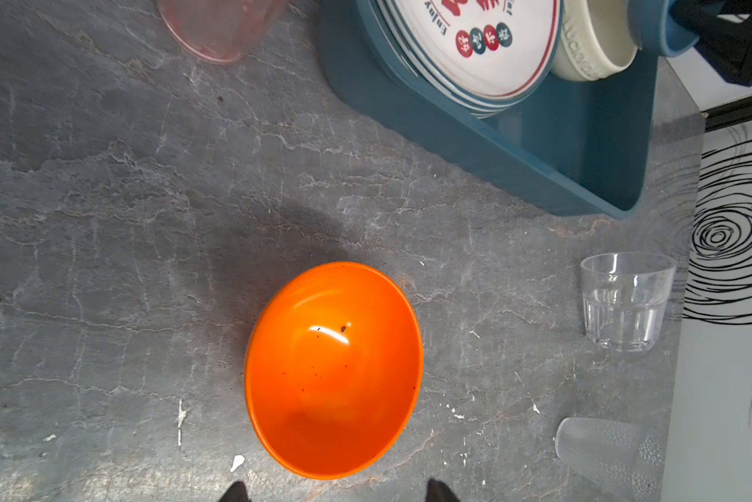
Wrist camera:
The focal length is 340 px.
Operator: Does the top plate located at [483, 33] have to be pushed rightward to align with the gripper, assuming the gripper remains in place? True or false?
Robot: False.
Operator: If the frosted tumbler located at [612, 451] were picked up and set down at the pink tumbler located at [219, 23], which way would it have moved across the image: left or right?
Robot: left
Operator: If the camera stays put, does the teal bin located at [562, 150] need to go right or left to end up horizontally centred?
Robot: left
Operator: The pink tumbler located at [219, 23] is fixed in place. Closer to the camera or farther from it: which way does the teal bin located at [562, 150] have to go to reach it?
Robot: closer
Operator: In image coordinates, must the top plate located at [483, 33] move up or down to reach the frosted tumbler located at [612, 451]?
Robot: down
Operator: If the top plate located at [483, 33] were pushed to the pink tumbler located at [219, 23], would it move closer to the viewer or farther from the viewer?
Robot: closer
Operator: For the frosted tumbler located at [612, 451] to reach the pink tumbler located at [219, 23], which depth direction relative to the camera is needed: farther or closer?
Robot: closer
